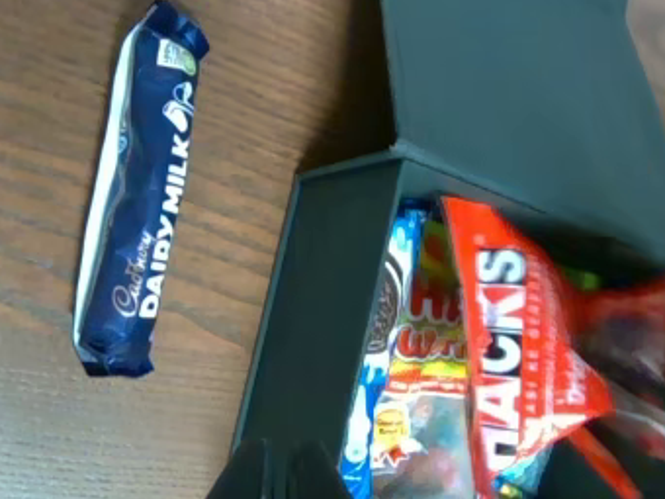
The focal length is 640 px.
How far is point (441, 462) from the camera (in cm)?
29.8
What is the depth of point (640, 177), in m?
0.31
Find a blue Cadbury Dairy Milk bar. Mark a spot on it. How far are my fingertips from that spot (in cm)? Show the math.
Where the fingertips would meet: at (270, 470), depth ≈ 9.5 cm
Blue Cadbury Dairy Milk bar: at (139, 184), depth ≈ 24.7 cm
Forward = object depth − fingertip depth = 24.7 − 9.5 = 15.2 cm
Right of the fingertips ≈ -5.2 cm
Down from the fingertips ≈ -5.7 cm
Total distance = √(forward² + right² + down²) = √(15.2² + (-5.2)² + (-5.7)²) = 17.0 cm
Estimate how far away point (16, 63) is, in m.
0.25
